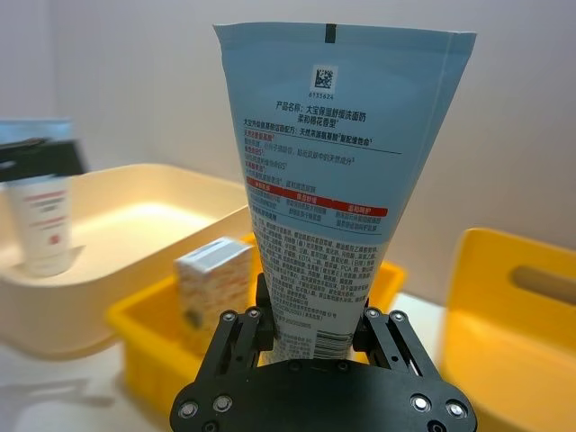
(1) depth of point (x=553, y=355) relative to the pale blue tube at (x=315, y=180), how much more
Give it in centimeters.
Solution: 27
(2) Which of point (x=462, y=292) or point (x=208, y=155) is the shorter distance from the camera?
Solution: point (x=462, y=292)
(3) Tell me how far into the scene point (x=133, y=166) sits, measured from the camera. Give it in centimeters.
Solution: 60
